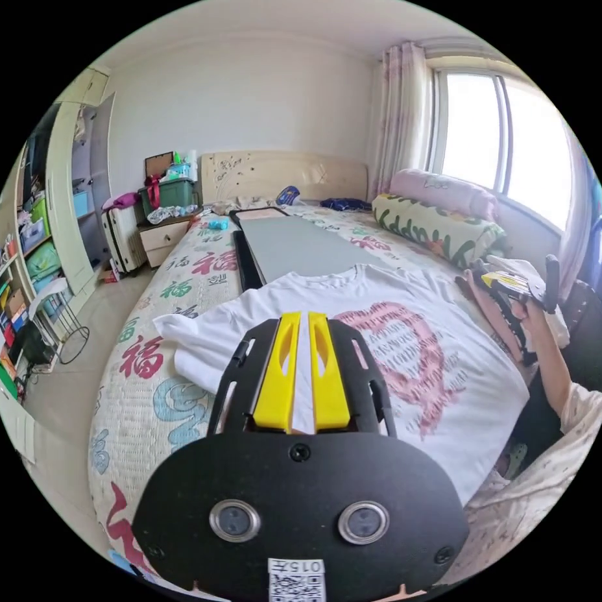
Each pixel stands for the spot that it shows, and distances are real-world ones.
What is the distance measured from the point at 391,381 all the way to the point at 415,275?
2.345 feet

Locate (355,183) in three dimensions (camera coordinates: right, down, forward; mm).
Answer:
(974, -2146, 2853)

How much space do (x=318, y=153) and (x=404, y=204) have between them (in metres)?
1.935

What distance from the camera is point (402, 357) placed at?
42.8 cm

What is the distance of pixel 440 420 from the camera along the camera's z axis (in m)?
0.282

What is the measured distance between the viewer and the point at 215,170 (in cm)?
213.0

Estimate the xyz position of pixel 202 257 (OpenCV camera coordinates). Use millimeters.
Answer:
(-582, -261, 968)

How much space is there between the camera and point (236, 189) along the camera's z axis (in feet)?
7.733

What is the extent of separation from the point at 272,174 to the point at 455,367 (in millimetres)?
3093

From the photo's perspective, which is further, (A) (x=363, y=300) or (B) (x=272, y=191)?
(B) (x=272, y=191)

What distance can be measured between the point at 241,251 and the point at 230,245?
0.183 metres

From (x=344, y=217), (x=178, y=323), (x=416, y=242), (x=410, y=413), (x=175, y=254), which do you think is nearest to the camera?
(x=410, y=413)

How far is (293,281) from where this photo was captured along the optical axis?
711 millimetres

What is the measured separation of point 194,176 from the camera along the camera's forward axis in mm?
2032

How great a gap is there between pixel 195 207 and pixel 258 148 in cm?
131.5

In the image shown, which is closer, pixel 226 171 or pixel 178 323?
pixel 178 323

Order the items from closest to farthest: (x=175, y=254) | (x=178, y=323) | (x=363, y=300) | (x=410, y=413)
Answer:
(x=410, y=413) → (x=178, y=323) → (x=363, y=300) → (x=175, y=254)

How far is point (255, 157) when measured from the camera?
2.232 meters

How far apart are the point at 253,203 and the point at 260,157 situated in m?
0.891

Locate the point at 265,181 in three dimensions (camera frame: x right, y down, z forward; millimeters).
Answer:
(-548, -1841, 2436)

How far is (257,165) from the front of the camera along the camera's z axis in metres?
2.297

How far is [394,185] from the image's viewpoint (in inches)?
68.78

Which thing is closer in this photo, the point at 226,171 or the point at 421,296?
the point at 421,296
